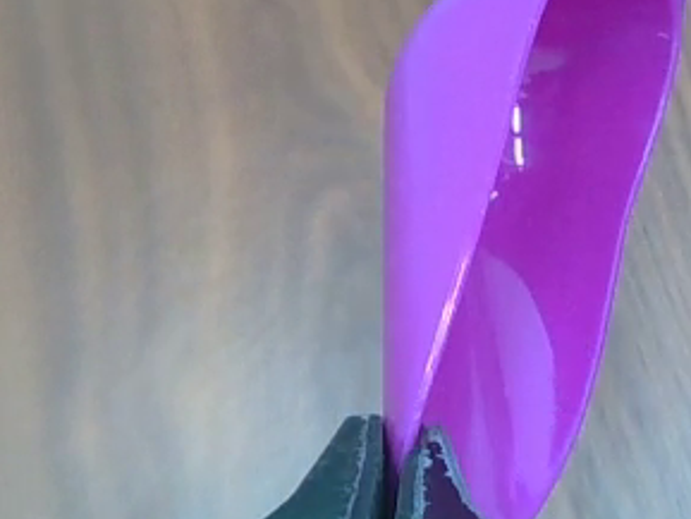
For the surface at [393, 51] versus the surface at [551, 173], the deeper object is the surface at [393, 51].
The real-world distance between the surface at [343, 233] and the surface at [242, 309] is approximately 0.042 m.
Between the surface at [488, 321] and the surface at [242, 309], the one that comes first in depth is the surface at [488, 321].
Along the camera's viewing axis, the surface at [455, 379] is 0.163 m out.
The range from the camera to the surface at [343, 233] is 0.317 m.
Seen from the camera, the surface at [89, 292] lies at a depth of 0.322 m.
